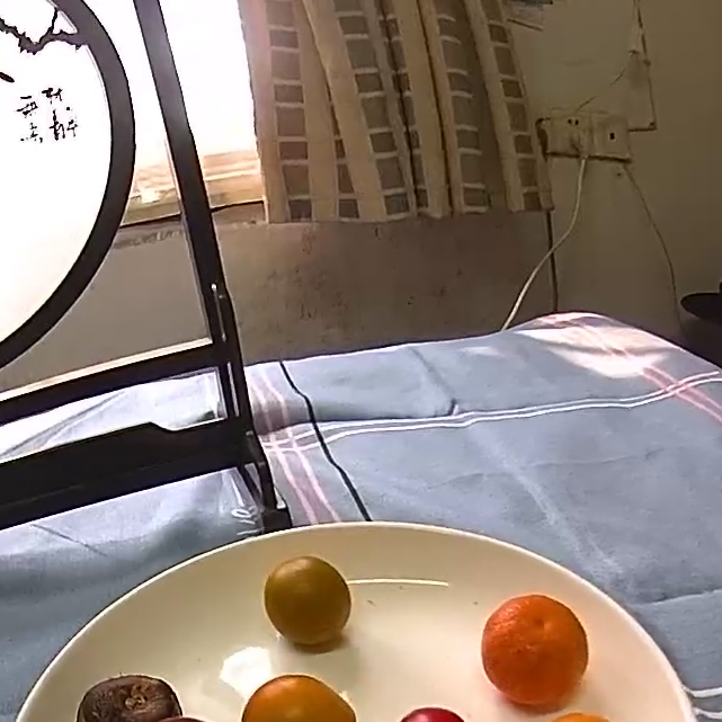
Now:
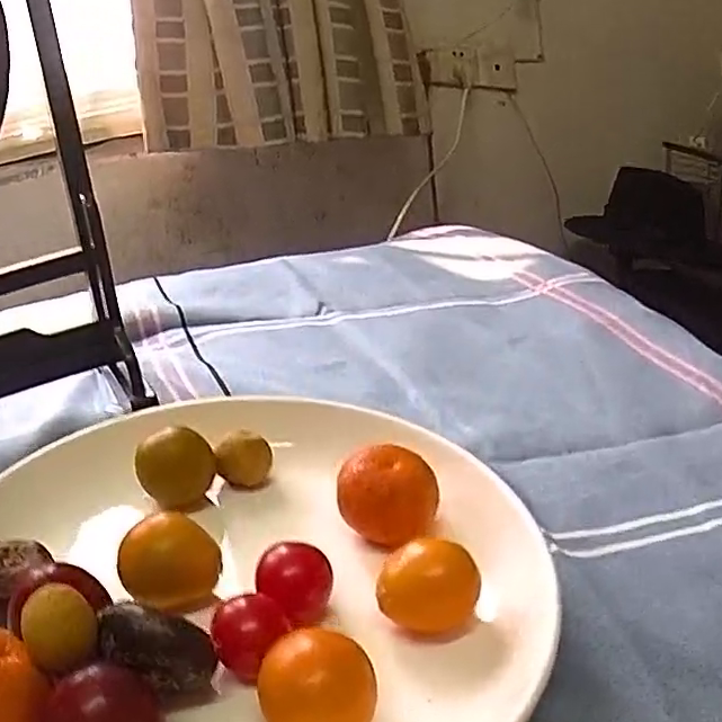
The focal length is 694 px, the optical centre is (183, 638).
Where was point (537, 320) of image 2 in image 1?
[672, 428]
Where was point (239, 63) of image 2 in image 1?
[360, 132]
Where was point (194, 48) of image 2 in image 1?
[313, 114]
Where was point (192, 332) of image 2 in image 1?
[321, 429]
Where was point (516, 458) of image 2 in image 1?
[657, 598]
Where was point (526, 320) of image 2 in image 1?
[661, 428]
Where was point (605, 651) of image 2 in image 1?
out of view
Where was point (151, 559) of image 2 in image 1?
out of view
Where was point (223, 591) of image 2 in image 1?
out of view
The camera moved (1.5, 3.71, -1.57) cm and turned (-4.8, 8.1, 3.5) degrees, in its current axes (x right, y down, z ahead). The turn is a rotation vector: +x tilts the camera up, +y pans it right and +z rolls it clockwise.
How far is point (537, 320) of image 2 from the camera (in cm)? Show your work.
In image 1: (672, 428)
Lens distortion: too large to triangulate
Depth by eye ≈ 44.8 cm
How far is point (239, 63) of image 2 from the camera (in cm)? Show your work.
In image 1: (360, 132)
Lens distortion: too large to triangulate
Depth by eye ≈ 66.9 cm
